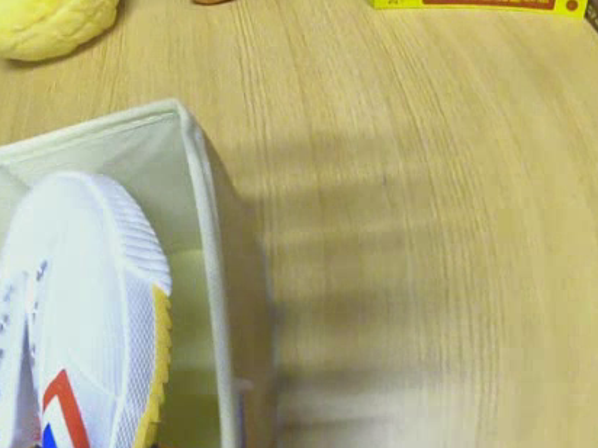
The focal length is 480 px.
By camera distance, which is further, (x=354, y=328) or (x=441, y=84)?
(x=441, y=84)

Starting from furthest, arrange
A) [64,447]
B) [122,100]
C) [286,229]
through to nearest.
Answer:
[122,100] → [286,229] → [64,447]

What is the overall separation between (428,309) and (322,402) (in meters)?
0.099

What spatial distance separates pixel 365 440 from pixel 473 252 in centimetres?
16.0

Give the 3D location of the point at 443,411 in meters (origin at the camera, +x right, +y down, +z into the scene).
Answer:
(0.107, 0.131, 0.286)

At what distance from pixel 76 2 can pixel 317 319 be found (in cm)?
39.3

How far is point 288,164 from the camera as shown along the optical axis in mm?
370

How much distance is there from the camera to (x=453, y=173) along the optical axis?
0.357m

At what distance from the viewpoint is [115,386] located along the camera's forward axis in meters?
0.121

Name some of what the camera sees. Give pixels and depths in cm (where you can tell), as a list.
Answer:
- wooden table [457, 229]: 33.7 cm
- white canvas shoe [80, 331]

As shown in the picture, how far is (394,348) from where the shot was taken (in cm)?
30.5

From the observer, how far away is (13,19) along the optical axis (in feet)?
1.219

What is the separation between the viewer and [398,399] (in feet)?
0.955

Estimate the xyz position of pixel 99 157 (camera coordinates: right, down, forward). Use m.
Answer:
(-0.090, -0.037, 0.204)

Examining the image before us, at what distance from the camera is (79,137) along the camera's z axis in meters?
0.192

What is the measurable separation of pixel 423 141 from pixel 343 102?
0.076m

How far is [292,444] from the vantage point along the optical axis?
0.927ft

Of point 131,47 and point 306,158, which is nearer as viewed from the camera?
point 306,158
